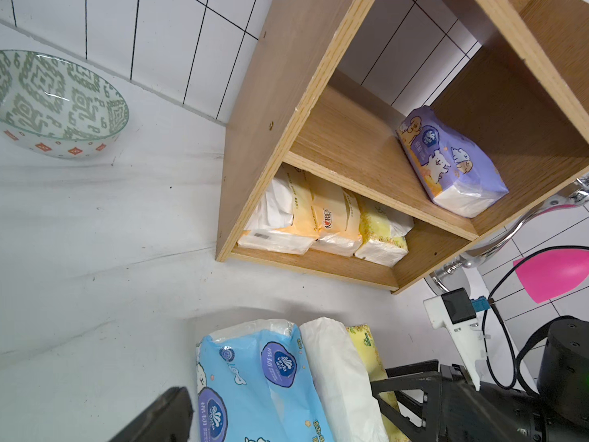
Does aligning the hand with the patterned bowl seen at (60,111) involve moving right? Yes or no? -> No.
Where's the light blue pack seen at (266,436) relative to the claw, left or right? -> left
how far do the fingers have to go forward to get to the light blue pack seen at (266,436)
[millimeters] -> Something like 59 mm.
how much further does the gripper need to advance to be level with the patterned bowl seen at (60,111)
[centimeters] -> 27.1 cm or so.
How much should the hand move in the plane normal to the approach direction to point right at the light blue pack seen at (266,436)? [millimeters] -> It's 33 mm left and 128 mm down.
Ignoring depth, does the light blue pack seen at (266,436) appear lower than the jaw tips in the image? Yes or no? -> Yes.
